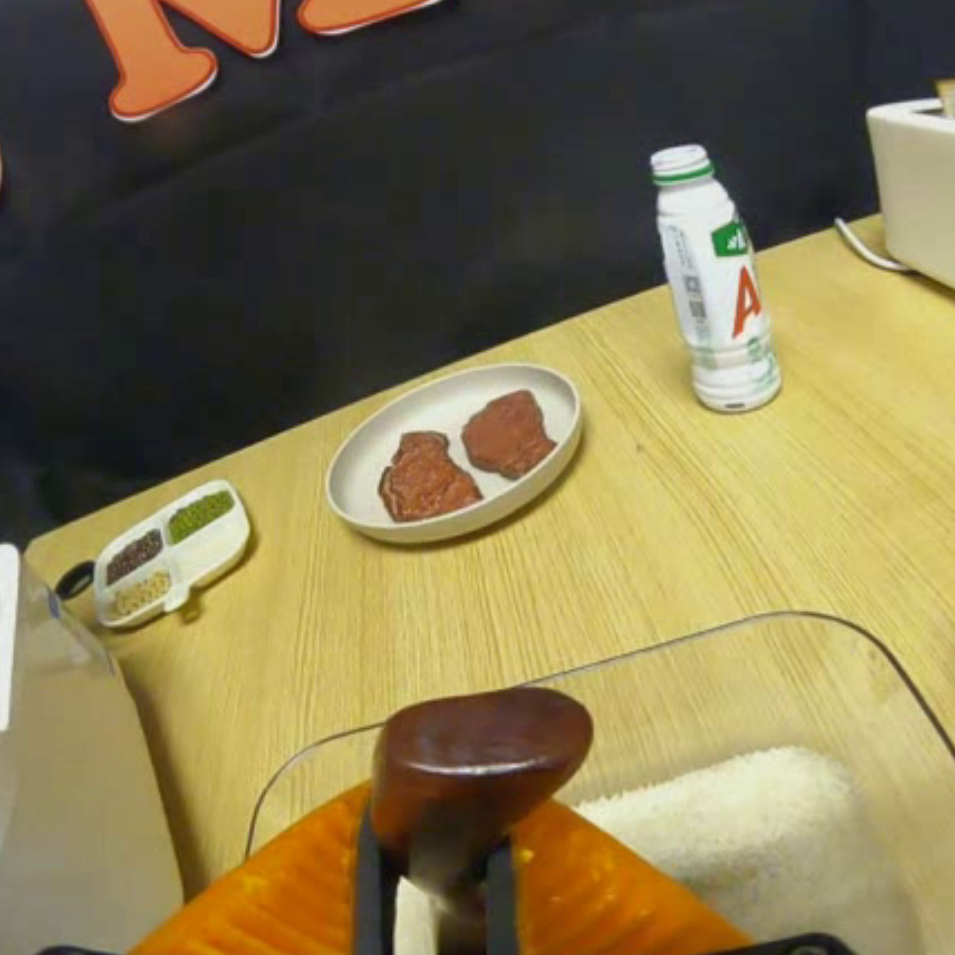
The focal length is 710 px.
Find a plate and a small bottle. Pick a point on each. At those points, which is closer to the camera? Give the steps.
Plate: at (427, 409), depth ≈ 62.0 cm
Small bottle: at (703, 237), depth ≈ 38.6 cm
Depths: 38.6 < 62.0
Closer to the camera: small bottle
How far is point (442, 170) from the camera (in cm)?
64.5
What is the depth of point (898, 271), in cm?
51.5
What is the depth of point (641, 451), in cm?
47.6
